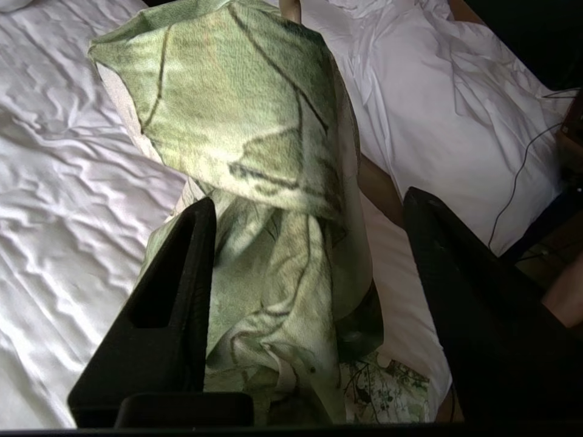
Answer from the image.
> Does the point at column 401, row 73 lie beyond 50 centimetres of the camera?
Yes.
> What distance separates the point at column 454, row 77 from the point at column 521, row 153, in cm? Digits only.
29.3
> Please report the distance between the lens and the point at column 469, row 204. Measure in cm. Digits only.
115.7
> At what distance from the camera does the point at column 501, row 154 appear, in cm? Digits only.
110.5
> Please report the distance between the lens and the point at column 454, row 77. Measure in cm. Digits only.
117.2
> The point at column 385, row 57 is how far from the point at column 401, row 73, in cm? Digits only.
7.9
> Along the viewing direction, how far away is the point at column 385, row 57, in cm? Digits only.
122.3
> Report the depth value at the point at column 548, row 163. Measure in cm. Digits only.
114.3
